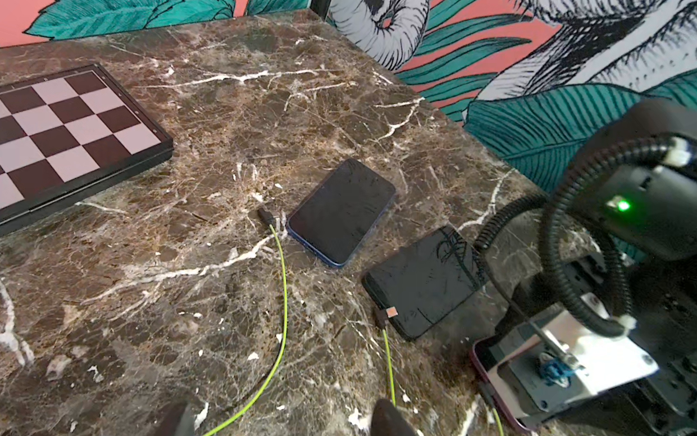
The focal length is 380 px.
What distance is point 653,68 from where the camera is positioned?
550 millimetres

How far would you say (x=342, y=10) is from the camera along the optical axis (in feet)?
2.608

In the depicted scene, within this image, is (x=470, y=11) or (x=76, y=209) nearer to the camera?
(x=76, y=209)

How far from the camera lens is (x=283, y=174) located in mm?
430

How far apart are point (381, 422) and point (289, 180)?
0.355m

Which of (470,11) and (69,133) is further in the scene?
(470,11)

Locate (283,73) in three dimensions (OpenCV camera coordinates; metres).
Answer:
(-0.101, -0.208, 0.564)

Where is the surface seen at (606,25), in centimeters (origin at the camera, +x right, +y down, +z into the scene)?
(33.0, -23.9, 55.9)

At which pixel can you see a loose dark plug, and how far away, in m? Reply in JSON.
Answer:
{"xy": [265, 216], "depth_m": 0.375}

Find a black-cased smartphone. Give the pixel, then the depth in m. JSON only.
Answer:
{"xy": [427, 281], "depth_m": 0.405}

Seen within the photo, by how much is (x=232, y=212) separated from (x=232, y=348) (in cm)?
13.1

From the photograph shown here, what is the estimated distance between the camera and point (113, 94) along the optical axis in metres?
0.362

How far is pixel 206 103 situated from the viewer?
1.496ft

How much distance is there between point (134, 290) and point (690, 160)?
1.143ft

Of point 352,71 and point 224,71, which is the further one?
point 352,71

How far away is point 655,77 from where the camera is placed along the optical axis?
552mm

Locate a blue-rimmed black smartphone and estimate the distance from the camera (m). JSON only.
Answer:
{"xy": [340, 210], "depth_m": 0.417}

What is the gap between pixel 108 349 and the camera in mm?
250

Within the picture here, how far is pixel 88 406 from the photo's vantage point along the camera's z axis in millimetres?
226

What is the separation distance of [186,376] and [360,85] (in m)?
0.495

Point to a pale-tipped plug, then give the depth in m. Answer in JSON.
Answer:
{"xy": [389, 313], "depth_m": 0.356}
